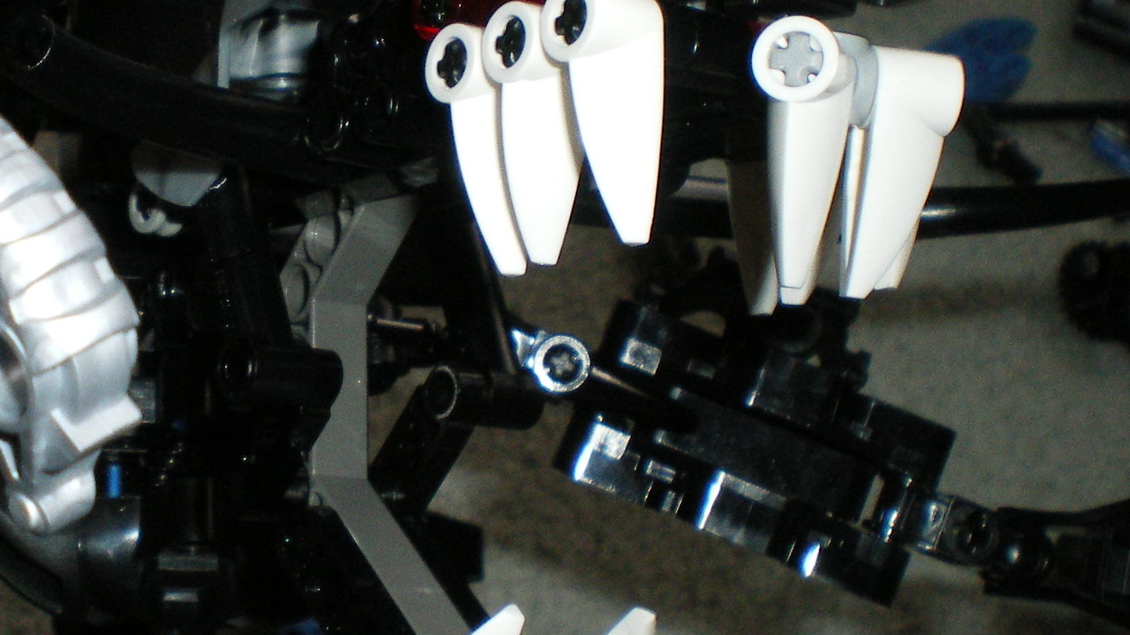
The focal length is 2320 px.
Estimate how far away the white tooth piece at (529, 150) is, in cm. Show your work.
Opposite edges: (504, 3), (556, 262)
Actual size ≈ 2.4 cm
Apparent size = sqrt((556 - 504)^2 + (262 - 3)^2) = 264 px
Distance = focal length * actual size / apparent size = 2320 * 2.4 / 264 = 21.1 cm
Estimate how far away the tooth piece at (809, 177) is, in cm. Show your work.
Opposite edges: (772, 22), (802, 304)
Actual size ≈ 2.5 cm
Apparent size = sqrt((802 - 772)^2 + (304 - 22)^2) = 284 px
Distance = focal length * actual size / apparent size = 2320 * 2.5 / 284 = 20.4 cm
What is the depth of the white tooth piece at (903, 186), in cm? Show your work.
Opposite edges: (901, 50), (862, 299)
Actual size ≈ 2.2 cm
Apparent size = sqrt((901 - 862)^2 + (299 - 50)^2) = 252 px
Distance = focal length * actual size / apparent size = 2320 * 2.2 / 252 = 20.3 cm
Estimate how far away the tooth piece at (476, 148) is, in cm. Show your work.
Opposite edges: (448, 25), (513, 275)
Actual size ≈ 2.4 cm
Apparent size = sqrt((513 - 448)^2 + (275 - 25)^2) = 258 px
Distance = focal length * actual size / apparent size = 2320 * 2.4 / 258 = 21.6 cm
